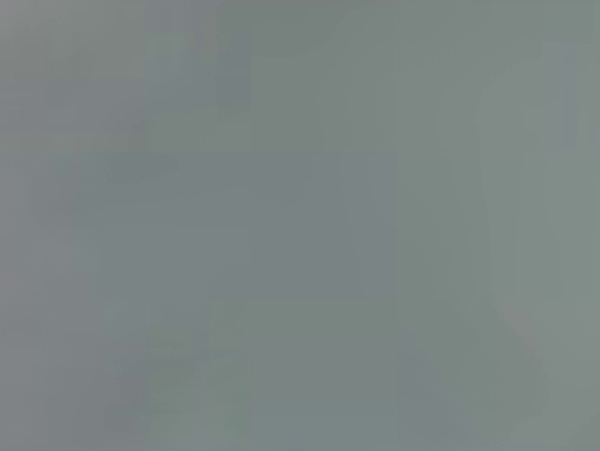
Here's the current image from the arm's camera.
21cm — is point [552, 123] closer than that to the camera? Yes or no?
no

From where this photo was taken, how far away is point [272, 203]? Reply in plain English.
34.9cm or so.

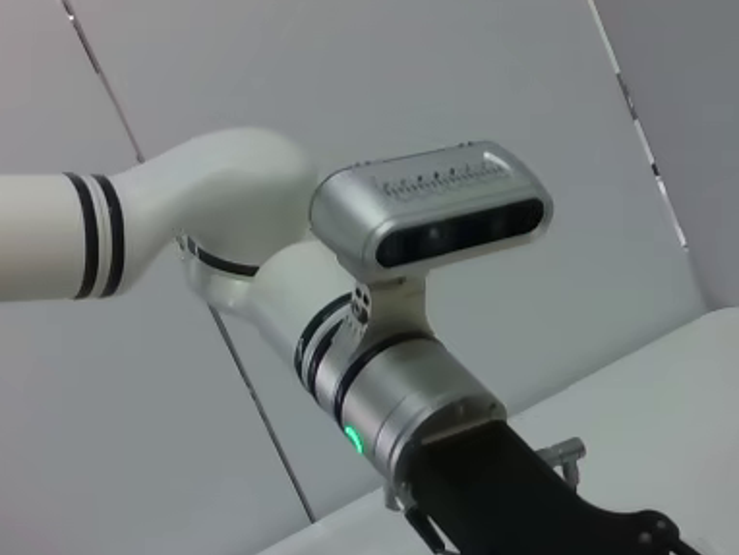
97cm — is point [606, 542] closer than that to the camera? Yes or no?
yes

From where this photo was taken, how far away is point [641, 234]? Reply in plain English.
102.4cm or so.

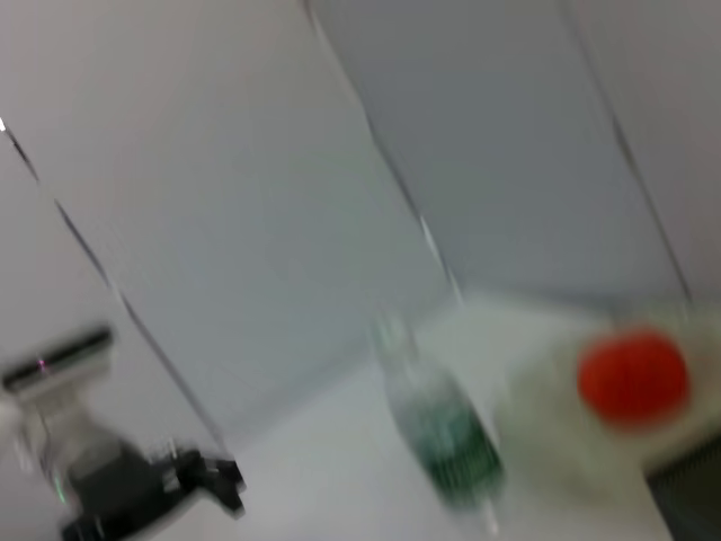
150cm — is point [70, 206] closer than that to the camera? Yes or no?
yes

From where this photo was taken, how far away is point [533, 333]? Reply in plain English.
75.8cm or so.

